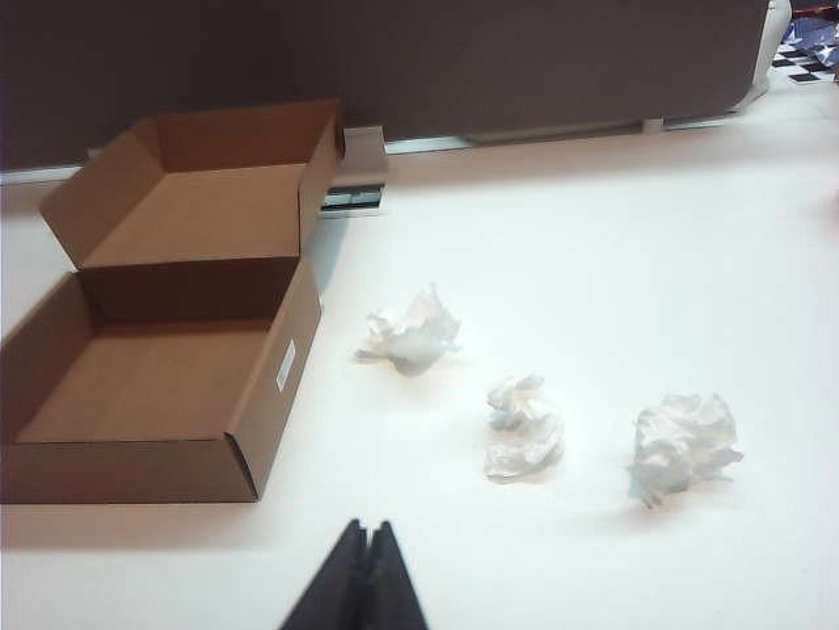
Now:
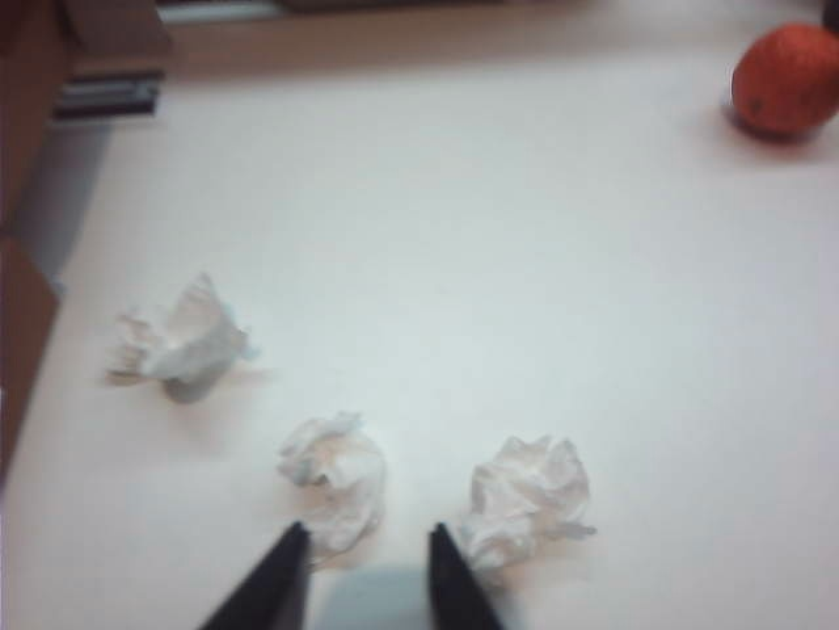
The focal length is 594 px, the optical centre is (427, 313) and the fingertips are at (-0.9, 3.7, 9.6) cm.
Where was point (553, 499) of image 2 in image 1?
[706, 432]
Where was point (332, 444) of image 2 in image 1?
[524, 393]
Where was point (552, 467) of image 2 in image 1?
[704, 412]
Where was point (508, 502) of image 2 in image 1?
[669, 430]
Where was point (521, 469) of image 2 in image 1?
[677, 413]
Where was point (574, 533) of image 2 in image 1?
[725, 460]
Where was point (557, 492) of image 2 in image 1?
[709, 427]
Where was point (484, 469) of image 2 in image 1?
[647, 411]
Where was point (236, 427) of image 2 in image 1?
[447, 392]
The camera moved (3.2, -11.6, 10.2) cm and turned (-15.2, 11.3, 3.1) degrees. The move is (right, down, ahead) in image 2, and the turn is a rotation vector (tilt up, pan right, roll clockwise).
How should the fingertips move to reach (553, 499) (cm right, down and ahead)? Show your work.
Match in image 1: (706, 432)
Lens distortion: small
Corrected for the turn = (706, 432) rotated by (15.2, -11.3, -3.1) degrees = (572, 259)
Disparity in y = 259 − 499 = -240 px
Pixels from centre = 259 − 313 = -54 px
Depth = (focal length × move down − pixels from centre × move ahead) / disparity = (594 × (-11.6) − (-54) × 10.2) / (-240) = (-6890.4 − (-550.8)) / (-240) = -6339.6 / (-240) = 26.4 cm
Right of the camera = (x − centre x) × depth / focal length = (553 − 427) × 26.4 / 594 = 5.6 cm
Down from the camera = (y − centre y) × depth / focal length = (499 − 313) × 26.4 / 594 = 8.3 cm
Offset = (right, down, depth) − fingertips = (5.6, 8.3, 26.4) − (-0.9, 3.7, 9.6) = (6.5, 4.6, 16.8) cm
Between the fingers? no
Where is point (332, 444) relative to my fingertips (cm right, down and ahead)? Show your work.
Match in image 1: (524, 393)
Lens distortion: small
Corrected for the turn = (524, 393) rotated by (15.2, -11.3, -3.1) degrees = (405, 232)
Disparity in y = 232 − 444 = -212 px
Pixels from centre = 232 − 313 = -81 px
Depth = (focal length × move down − pixels from centre × move ahead) / disparity = (594 × (-11.6) − (-81) × 10.2) / (-212) = (-6890.4 − (-826.2)) / (-212) = -6064.2 / (-212) = 28.6 cm
Right of the camera = (x − centre x) × depth / focal length = (332 − 427) × 28.6 / 594 = -4.6 cm
Down from the camera = (y − centre y) × depth / focal length = (444 − 313) × 28.6 / 594 = 6.3 cm
Offset = (right, down, depth) − fingertips = (-4.6, 6.3, 28.6) − (-0.9, 3.7, 9.6) = (-3.7, 2.6, 19.0) cm
Between the fingers? no
